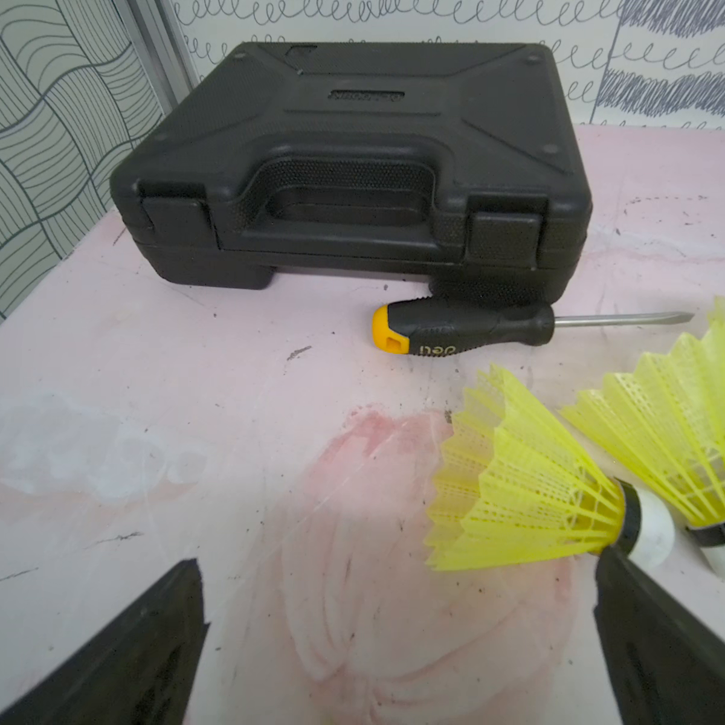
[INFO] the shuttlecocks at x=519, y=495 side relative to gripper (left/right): right
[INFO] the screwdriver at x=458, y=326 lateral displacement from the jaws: right: 0.03 m
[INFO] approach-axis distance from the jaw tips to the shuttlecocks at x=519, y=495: 0.02 m
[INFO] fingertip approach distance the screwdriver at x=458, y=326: 0.11 m
